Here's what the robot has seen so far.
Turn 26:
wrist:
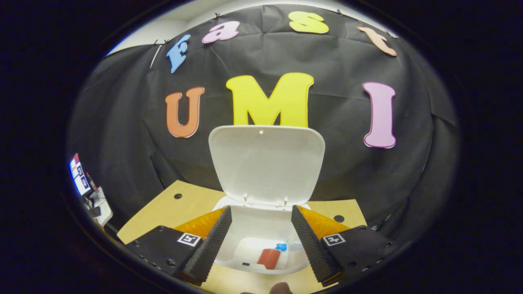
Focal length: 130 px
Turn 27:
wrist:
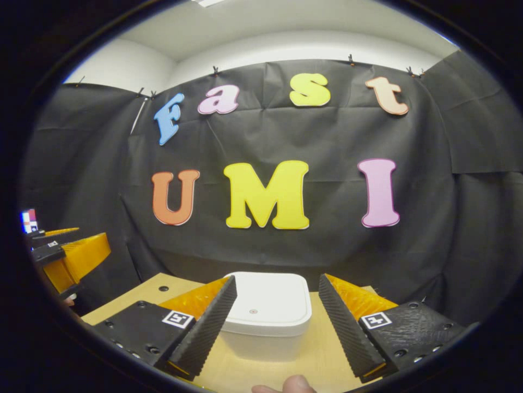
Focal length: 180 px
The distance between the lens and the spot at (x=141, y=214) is 32.2 inches.
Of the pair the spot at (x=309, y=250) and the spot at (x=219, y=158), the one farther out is the spot at (x=219, y=158).
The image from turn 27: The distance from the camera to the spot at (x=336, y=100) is 25.7 inches.
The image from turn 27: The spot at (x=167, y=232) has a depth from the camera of 30.9 inches.
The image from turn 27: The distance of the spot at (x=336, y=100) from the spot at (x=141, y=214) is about 46.2 inches.
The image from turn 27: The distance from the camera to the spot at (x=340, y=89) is 25.5 inches.
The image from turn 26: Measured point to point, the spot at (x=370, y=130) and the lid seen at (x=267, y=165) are 17.9 inches apart.
